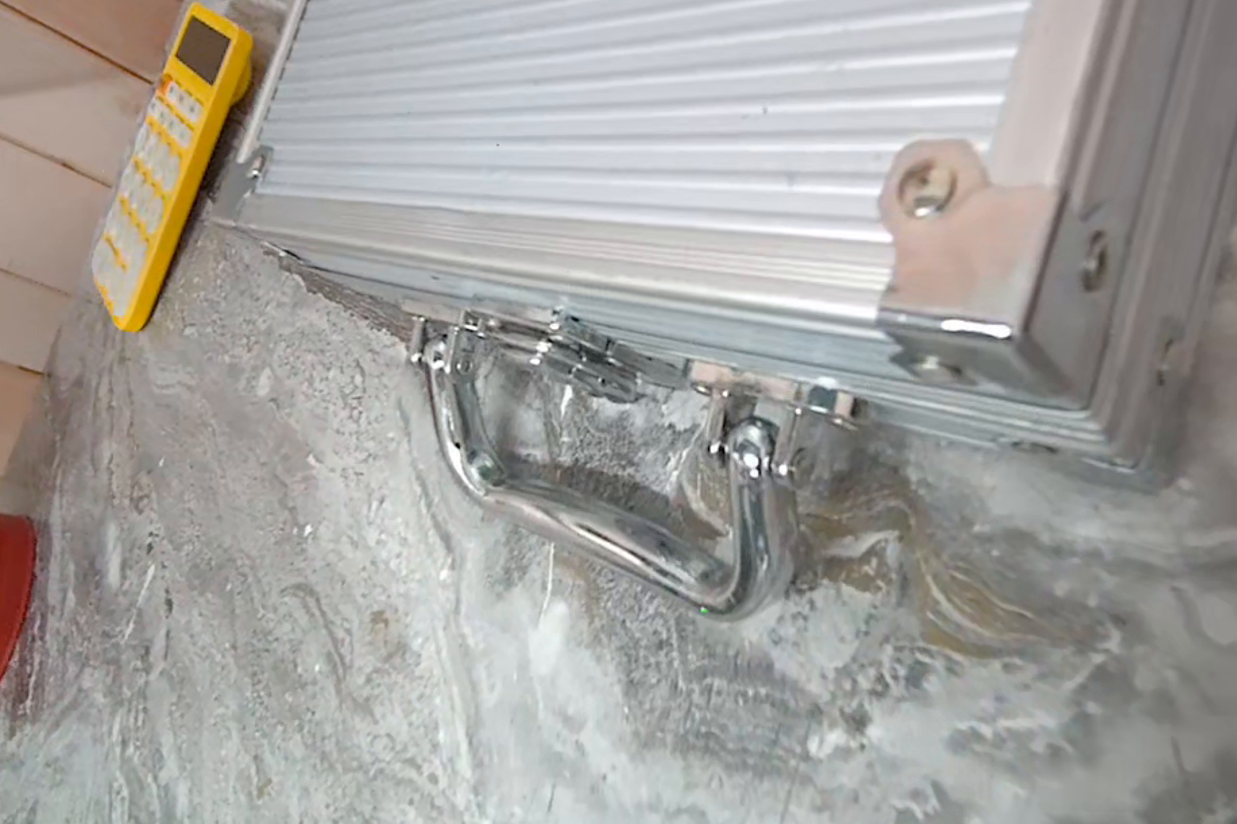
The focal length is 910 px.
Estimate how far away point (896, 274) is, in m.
0.098
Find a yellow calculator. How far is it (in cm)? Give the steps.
Location: (213, 55)
Edges: (106, 307), (228, 21)
Size in pixels = √((228 − 106)² + (307 − 21)²) = 311 px
Actual size ≈ 13.9 cm
Distance from the camera = focal length × actual size / size in pixels = 910 × 13.9 / 311 = 40.7 cm
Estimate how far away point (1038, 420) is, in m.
0.113
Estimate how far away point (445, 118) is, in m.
0.169
